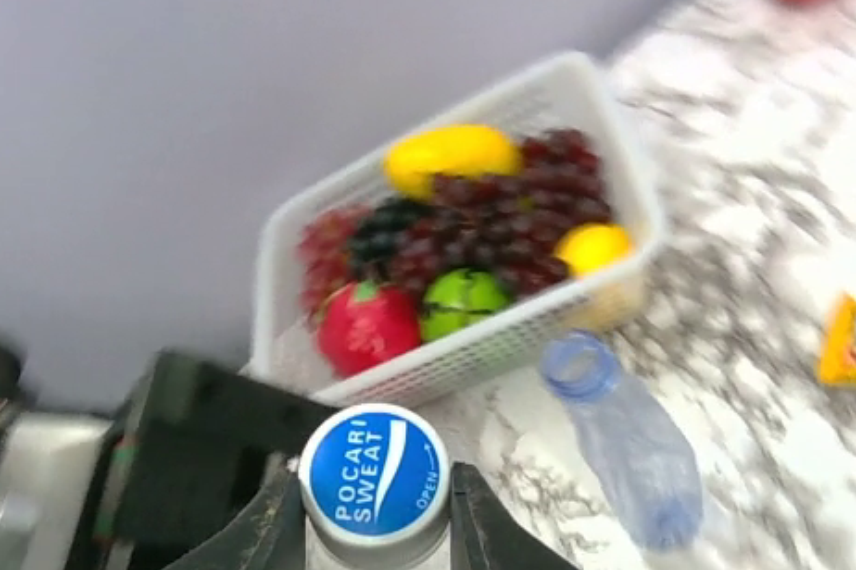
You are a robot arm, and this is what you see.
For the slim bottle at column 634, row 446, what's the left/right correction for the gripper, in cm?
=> Right by 12.8 cm.
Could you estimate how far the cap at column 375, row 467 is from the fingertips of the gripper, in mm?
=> About 18 mm.
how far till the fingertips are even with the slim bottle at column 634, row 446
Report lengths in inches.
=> About 5.7 in.
